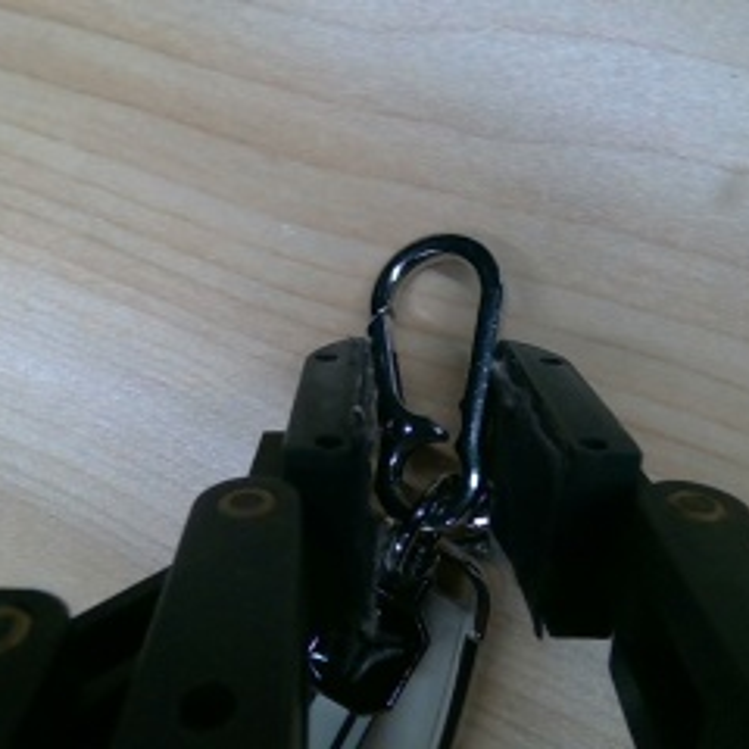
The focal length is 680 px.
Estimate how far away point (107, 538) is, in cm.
12.2
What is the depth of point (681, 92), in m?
0.107
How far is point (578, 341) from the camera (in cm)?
11.2
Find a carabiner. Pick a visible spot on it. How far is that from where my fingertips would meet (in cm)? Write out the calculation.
Where the fingertips would meet: at (429, 426), depth ≈ 11.2 cm
Carabiner: at (413, 429), depth ≈ 9.7 cm
Forward = object depth − fingertip depth = 9.7 − 11.2 = -1.5 cm
Right of the fingertips ≈ -0.4 cm
Down from the fingertips ≈ -0.1 cm
Straight-line distance = √(forward² + right² + down²) = √((-1.5)² + (-0.4)² + (-0.1)²) = 1.6 cm
